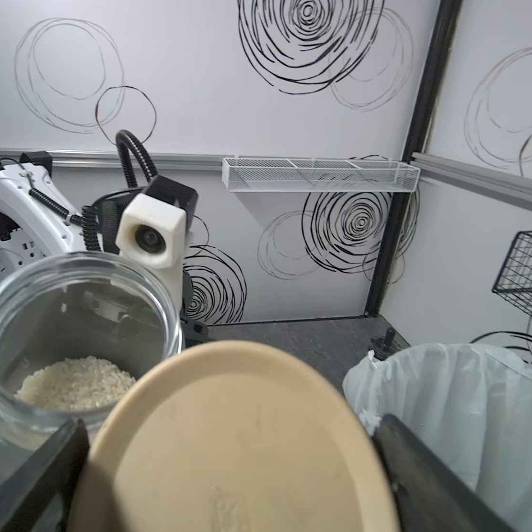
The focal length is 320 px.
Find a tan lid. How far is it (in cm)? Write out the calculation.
Pixel: (232, 449)
Edge pixels: (95, 439), (369, 439)
Apparent size = 369 - 95 = 274 px
True size ≈ 7.3 cm
Distance = focal length × true size / apparent size = 320 × 7.3 / 274 = 8.5 cm
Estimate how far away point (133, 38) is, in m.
0.630
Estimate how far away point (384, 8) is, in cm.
68.2
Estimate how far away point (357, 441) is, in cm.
8.4
